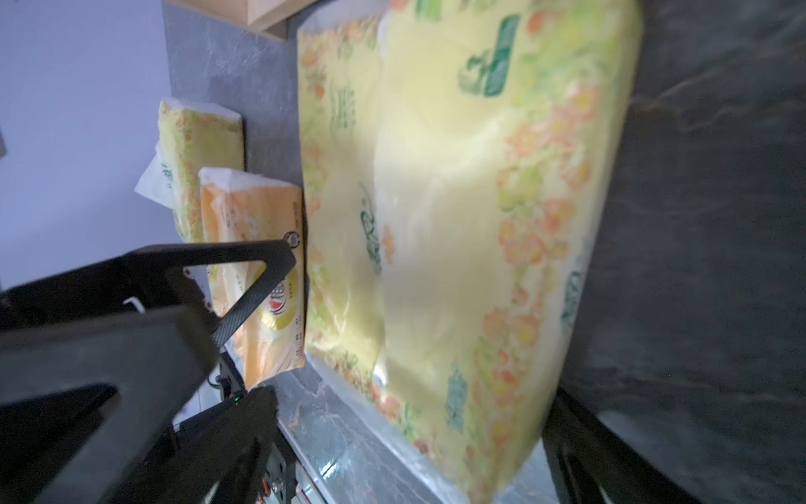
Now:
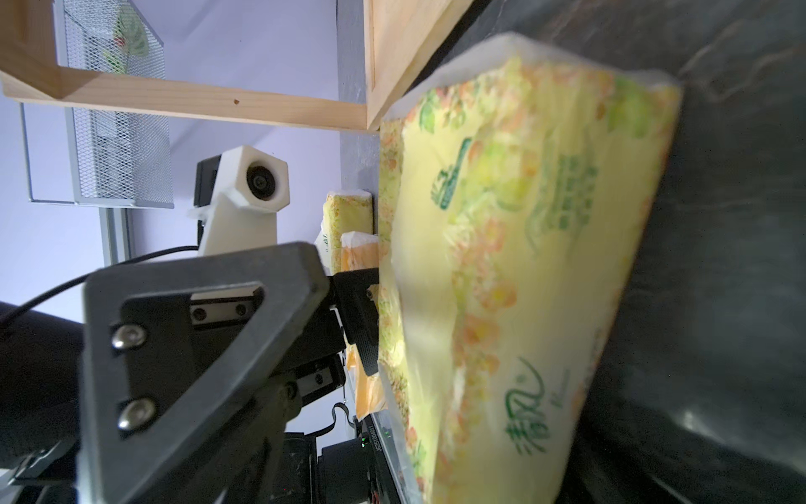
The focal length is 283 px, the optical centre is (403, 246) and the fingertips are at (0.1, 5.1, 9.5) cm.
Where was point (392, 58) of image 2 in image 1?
out of view
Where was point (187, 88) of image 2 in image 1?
out of view
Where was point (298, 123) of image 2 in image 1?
out of view
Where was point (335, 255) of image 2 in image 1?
[188, 195]
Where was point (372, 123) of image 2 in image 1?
[261, 18]
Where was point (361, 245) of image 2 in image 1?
[244, 189]
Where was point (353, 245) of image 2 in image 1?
[233, 188]
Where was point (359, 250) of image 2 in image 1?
[242, 196]
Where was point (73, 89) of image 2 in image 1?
out of view
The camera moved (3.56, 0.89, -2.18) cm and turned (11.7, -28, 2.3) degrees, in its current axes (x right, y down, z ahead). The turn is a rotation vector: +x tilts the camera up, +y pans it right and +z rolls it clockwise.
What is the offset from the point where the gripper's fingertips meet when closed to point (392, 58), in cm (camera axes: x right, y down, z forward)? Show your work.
Match in image 1: out of view, so can't triangulate
Estimated depth ≈ 15.8 cm
Right of the camera ≈ -0.6 cm
Down from the camera ≈ -9.8 cm
Offset = (right, down, depth) − fingertips = (-0.6, -9.8, 15.8) − (0.1, 5.1, 9.5) = (-0.7, -14.9, 6.3) cm
Would closing now pinch that exact spot? no
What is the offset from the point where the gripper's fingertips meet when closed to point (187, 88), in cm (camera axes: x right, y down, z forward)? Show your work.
Match in image 1: out of view, so can't triangulate
Estimated depth ≈ 18.6 cm
Right of the camera ≈ -14.3 cm
Down from the camera ≈ -9.7 cm
Offset = (right, down, depth) − fingertips = (-14.3, -9.7, 18.6) − (0.1, 5.1, 9.5) = (-14.4, -14.8, 9.1) cm
Would closing now pinch that exact spot? no
